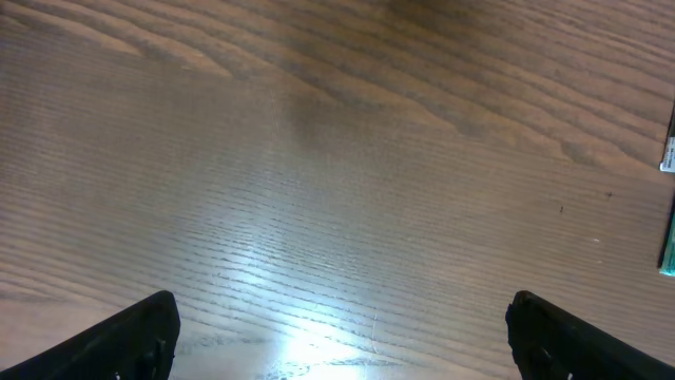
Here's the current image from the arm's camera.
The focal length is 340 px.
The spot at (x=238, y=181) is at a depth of 10 inches.
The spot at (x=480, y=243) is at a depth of 10 inches.
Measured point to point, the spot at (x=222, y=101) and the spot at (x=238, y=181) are 2 inches apart.
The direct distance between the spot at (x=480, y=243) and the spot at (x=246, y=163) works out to 7 inches.
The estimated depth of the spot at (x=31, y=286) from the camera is 10 inches.
